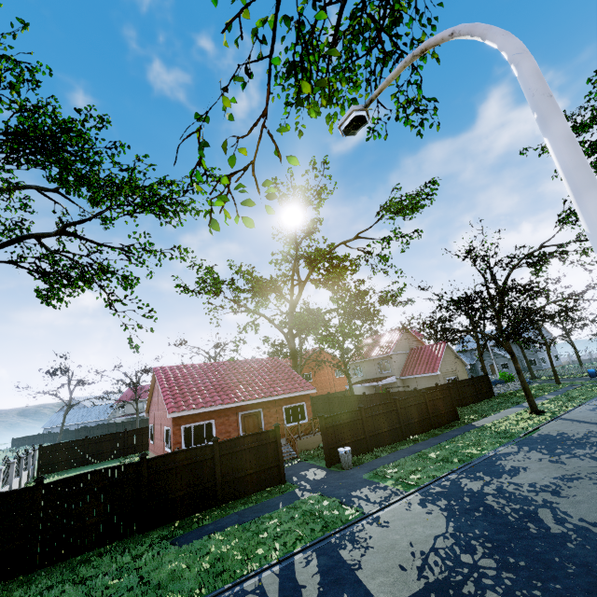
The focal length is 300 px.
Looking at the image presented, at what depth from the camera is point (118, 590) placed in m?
7.78

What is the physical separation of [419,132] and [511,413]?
22402mm

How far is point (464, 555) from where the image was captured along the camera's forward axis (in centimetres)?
705

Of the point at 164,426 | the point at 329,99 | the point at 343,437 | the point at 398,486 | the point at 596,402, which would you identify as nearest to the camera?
the point at 329,99

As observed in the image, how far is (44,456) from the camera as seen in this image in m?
26.2

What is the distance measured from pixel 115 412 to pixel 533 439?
271 feet

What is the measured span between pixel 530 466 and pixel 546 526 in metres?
5.02

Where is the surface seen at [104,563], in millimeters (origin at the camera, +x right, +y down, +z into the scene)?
(-5691, 7765, 8734)

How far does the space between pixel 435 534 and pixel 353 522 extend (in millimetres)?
2477

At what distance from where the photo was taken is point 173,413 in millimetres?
17297

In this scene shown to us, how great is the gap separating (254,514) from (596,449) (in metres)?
14.4

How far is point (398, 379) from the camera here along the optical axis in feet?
122

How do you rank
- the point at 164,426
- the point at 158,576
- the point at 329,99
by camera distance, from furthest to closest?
the point at 164,426
the point at 158,576
the point at 329,99

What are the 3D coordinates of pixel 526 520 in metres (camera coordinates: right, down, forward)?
(6.21, 6.04, 8.13)

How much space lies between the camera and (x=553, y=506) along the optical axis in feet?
28.3

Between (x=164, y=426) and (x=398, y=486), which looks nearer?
(x=398, y=486)

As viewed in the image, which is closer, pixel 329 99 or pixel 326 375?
pixel 329 99

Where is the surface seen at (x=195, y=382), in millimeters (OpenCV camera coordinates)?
(-7273, 5957, 21062)

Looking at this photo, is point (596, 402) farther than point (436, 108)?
Yes

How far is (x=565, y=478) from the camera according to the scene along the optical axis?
10.3 m

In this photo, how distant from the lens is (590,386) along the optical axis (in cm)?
2917

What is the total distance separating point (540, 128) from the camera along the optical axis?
2.91 m

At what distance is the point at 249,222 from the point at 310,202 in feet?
84.8
